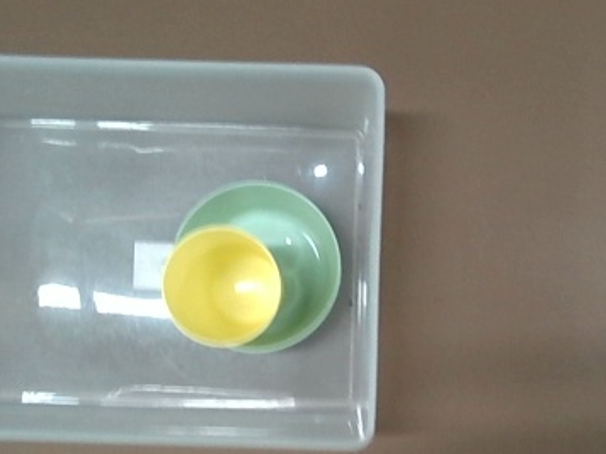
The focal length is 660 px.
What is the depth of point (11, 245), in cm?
49.9
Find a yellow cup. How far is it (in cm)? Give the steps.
Location: (222, 278)
Edges: (162, 286), (281, 286)
Size in the image = 281 - 162 = 119 px
True size ≈ 7.5 cm
Distance = focal length · true size / size in the image = 660 · 7.5 / 119 = 41.6 cm
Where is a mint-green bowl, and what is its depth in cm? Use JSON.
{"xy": [271, 211], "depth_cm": 49.8}
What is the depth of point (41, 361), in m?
0.502
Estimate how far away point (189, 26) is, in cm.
50.4
